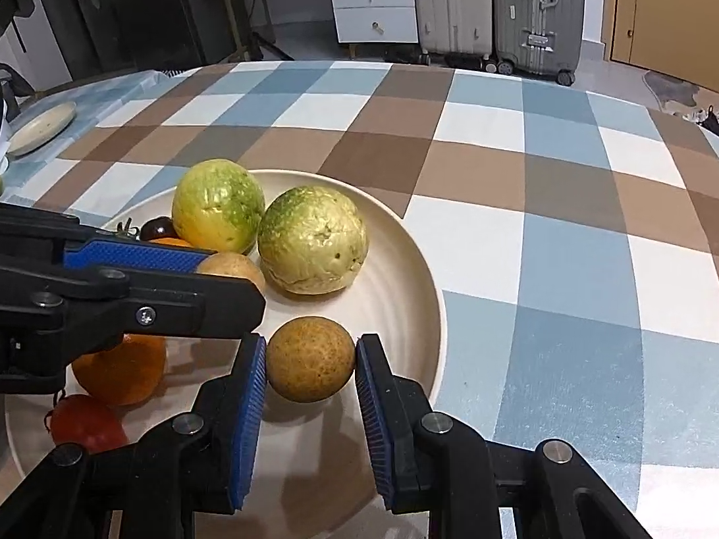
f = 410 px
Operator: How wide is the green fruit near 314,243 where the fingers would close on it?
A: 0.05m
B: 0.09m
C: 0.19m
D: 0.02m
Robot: A
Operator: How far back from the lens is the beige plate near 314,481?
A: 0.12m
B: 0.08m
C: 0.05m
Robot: A
